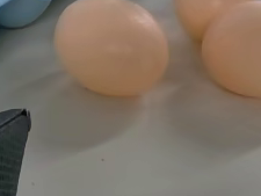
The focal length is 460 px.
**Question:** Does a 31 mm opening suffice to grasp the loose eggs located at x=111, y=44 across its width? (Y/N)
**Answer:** N

